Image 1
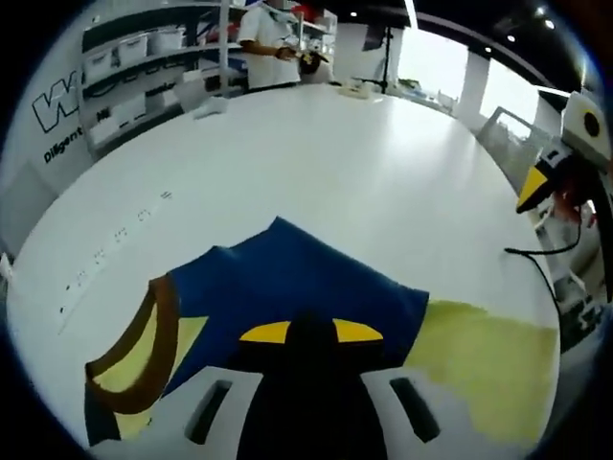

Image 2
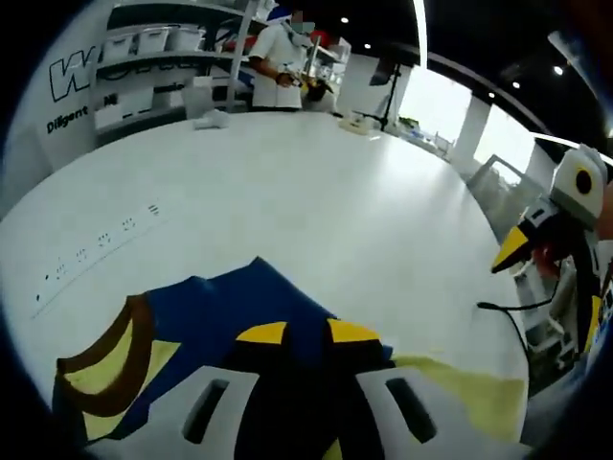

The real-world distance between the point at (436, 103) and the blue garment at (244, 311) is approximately 222.9 in.
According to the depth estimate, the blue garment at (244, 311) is 5.7 in from the camera.
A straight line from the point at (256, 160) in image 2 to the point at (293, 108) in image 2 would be 41.5 in long.
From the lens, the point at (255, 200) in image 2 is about 10.8 in away.
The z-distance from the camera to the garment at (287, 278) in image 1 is 5.7 in.
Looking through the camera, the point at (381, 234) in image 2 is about 10.9 in away.
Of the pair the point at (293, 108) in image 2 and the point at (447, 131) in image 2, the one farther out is the point at (447, 131) in image 2.
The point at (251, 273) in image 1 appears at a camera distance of 5.8 in.
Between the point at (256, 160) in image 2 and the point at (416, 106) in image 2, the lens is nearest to the point at (256, 160) in image 2.
